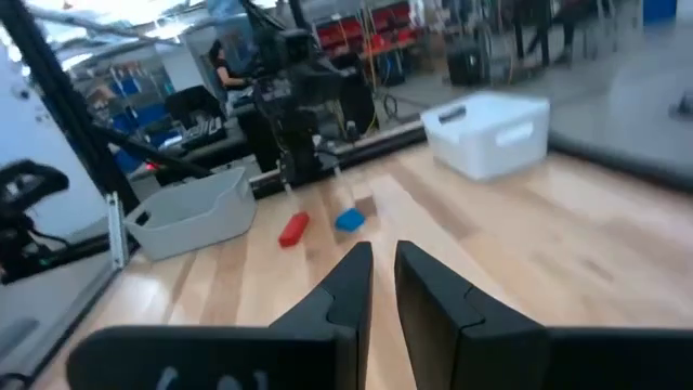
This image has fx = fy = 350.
Determine the distance from point 136,55 to point 559,300. Measure in centimetres. Reply in plain English. -> Best guess: 441.1 cm.
What is the true 3D distance from point 666,135 to point 210,250 in centimetres? Reply in plain English. -> approx 276.3 cm
In terms of distance to the camera, which is greater: point 33,323 or point 559,300? Reply in plain English. -> Point 33,323, by depth.
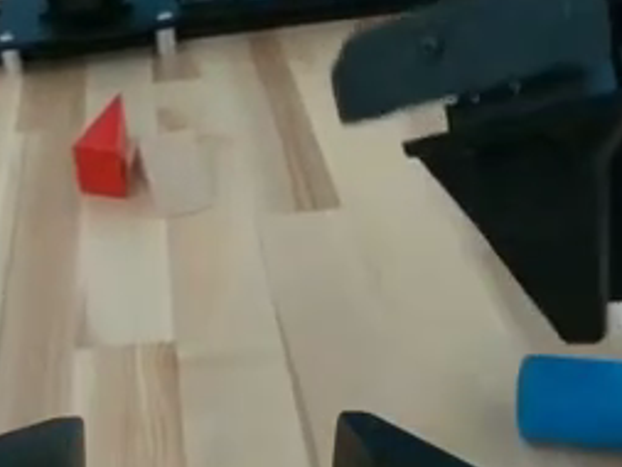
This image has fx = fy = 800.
Determine the distance from point 561,97 to point 72,47. Measure in centimetres. Reply in plain English. -> Best guess: 41.4 cm.
What is the true 3D distance from point 13,264 to point 397,310 in centimetres? Reply in plain English. -> approx 18.2 cm
In terms of distance to the camera, which is greater: point 72,47 or point 15,180? Reply in plain English. -> Point 72,47, by depth.
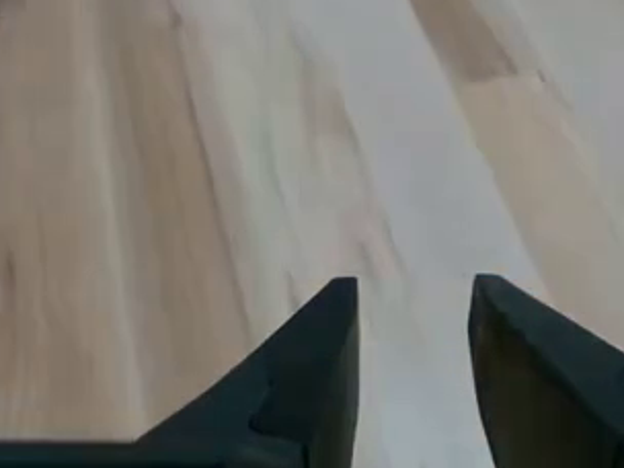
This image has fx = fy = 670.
Determine the distance from point 74,294 to point 485,366. Measure in centimetres. Reply in plain English. -> Best guess: 15.5 cm.
What is the true 3D distance from point 407,386 to point 354,255 in centimetres? Reply in plain English. -> approx 4.6 cm
In terms of distance to the camera, which is greater: point 52,11 or point 74,251? Reply in plain English. -> Point 52,11, by depth.
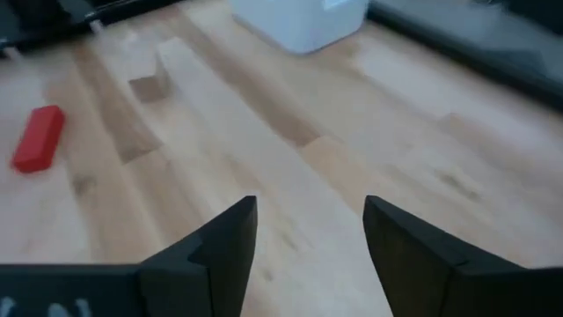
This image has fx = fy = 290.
Determine the distance from point 400,215 to point 23,104. Measure in centimetres. Reply in plain English. -> Best guess: 41.4 cm.
What is the true 3D distance from point 529,254 to point 250,158 in centimetres? Reply in plain English. -> approx 21.9 cm
In terms of distance to the camera, which is greater: point 188,189 or point 324,84? Reply in plain English. -> Point 324,84, by depth.
